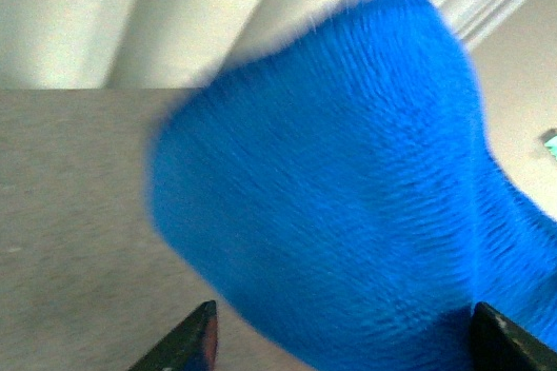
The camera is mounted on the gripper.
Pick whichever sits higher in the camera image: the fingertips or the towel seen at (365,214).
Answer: the towel seen at (365,214)
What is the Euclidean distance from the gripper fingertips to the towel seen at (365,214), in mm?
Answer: approx 27 millimeters
